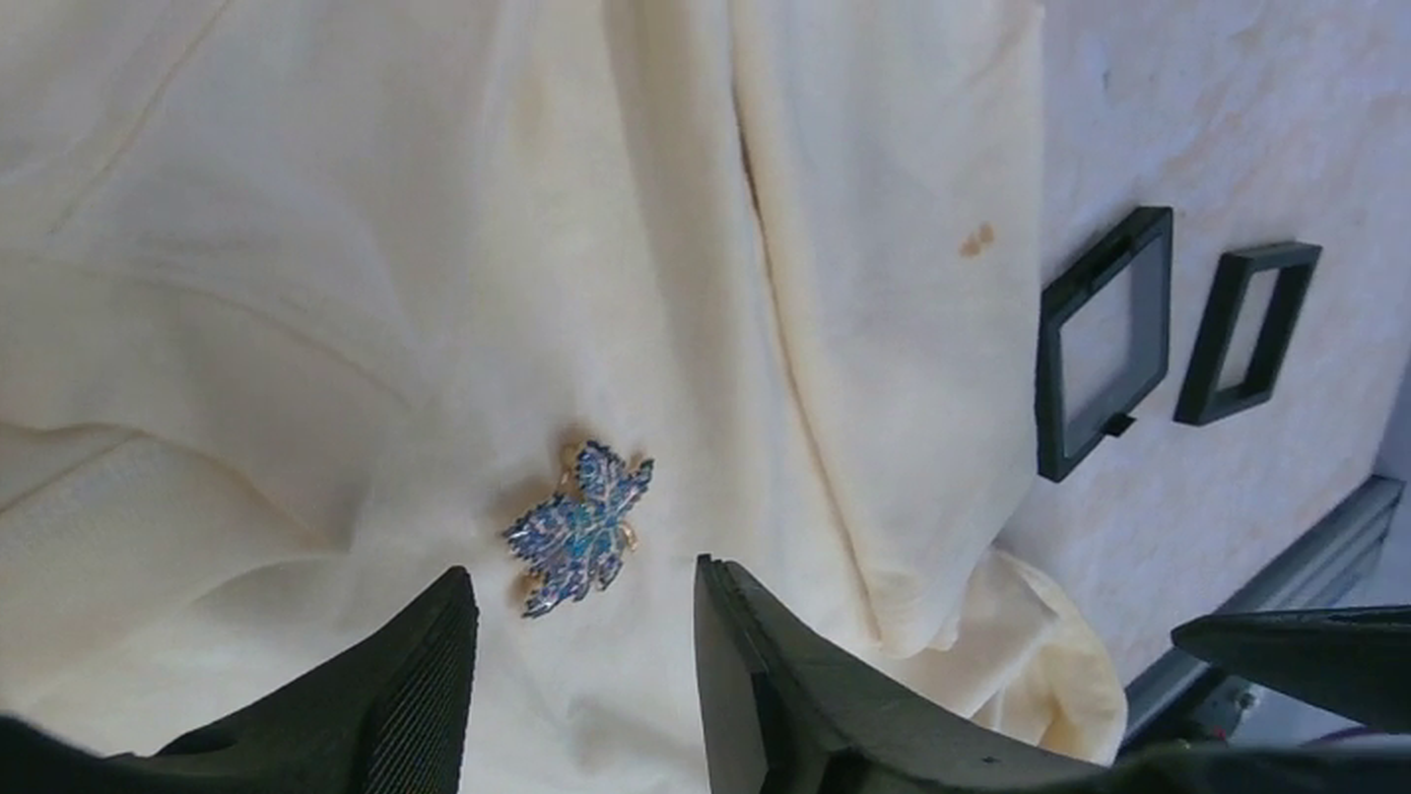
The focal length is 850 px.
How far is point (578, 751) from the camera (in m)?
0.210
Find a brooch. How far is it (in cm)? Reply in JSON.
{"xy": [580, 529], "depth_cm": 18.4}
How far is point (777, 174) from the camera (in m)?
0.182
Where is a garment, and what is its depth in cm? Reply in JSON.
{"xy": [237, 296], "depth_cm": 11.9}
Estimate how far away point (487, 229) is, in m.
0.148
